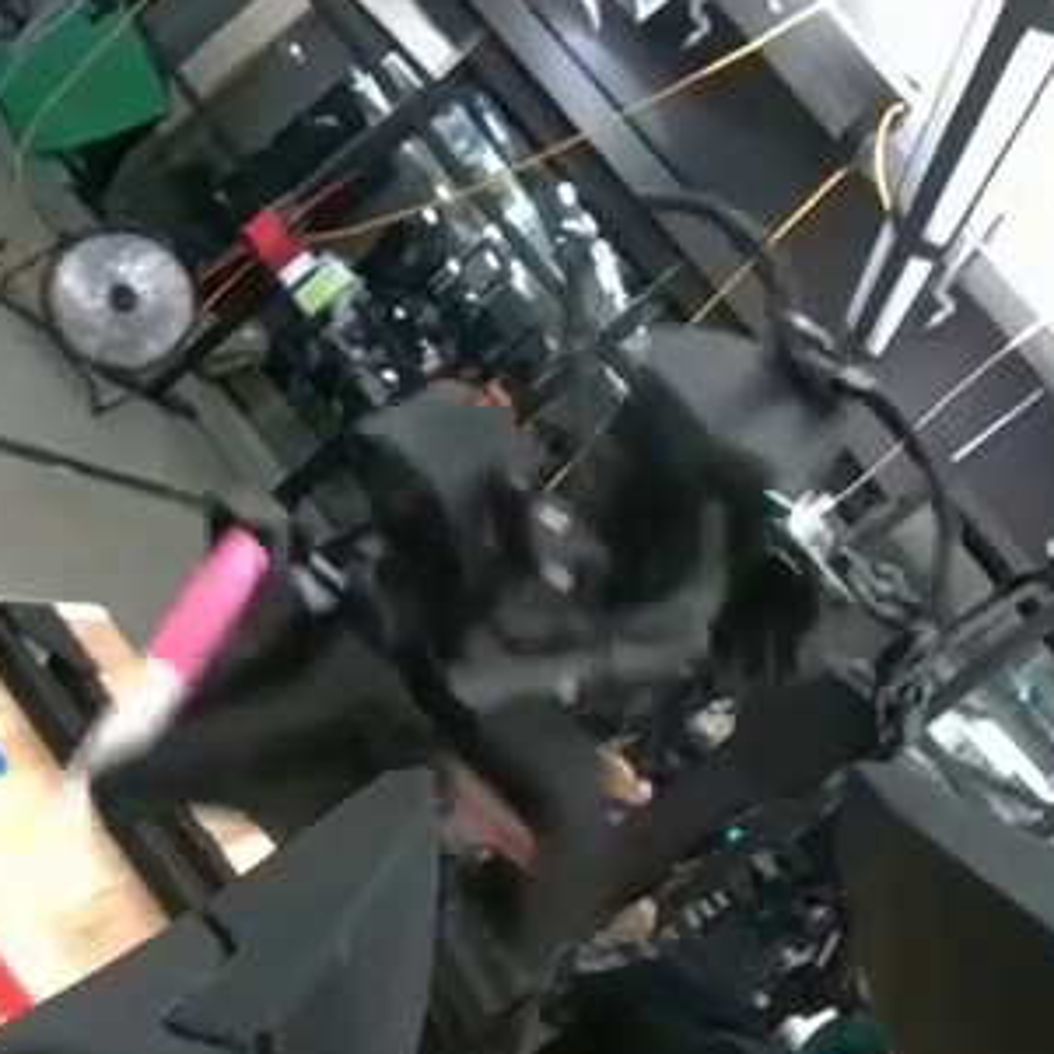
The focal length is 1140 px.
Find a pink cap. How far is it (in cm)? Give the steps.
Pixel: (215, 597)
Edges: (170, 663), (258, 541)
Size in the image = sqrt((258 - 170)**2 + (663 - 541)**2) = 150 px
Physical size ~ 4.3 cm
Distance from the camera = focal length * physical size / size in the image = 1140 * 4.3 / 150 = 32.7 cm
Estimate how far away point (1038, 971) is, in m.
0.073
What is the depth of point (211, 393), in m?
4.606
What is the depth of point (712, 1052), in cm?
204.7
